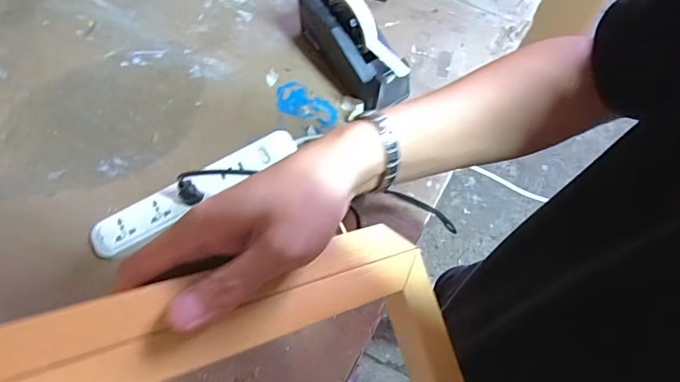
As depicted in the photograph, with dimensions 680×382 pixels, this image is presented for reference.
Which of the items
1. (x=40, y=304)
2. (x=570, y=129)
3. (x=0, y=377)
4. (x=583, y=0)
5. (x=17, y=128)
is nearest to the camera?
(x=0, y=377)

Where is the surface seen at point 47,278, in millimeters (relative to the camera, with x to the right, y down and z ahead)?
(-378, 113, 627)

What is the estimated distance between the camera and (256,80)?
738 millimetres

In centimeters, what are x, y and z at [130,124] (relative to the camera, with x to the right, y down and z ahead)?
(-31.9, -10.2, 72.4)

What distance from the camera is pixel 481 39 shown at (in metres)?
0.75

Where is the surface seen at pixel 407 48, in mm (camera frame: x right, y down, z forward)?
(114, -238, 758)

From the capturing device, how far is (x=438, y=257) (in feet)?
4.62

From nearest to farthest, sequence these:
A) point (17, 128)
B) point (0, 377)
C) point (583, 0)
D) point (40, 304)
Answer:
point (0, 377)
point (40, 304)
point (17, 128)
point (583, 0)

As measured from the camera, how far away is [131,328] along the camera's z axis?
227 millimetres

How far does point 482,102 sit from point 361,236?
0.12m

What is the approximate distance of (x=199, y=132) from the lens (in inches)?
27.98

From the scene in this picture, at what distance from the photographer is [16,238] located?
65.8cm

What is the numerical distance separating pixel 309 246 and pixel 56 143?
63.3cm

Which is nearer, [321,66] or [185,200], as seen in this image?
[185,200]

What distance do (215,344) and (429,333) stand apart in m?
0.13

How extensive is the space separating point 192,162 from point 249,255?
490mm

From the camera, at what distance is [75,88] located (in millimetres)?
747

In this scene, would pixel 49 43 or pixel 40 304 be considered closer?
pixel 40 304

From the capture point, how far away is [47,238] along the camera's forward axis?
65.0 centimetres

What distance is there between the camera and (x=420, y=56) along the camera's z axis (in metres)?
0.75

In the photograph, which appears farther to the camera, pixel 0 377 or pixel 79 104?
pixel 79 104

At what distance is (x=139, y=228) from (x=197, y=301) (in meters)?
0.45

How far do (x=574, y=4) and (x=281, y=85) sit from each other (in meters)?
1.31
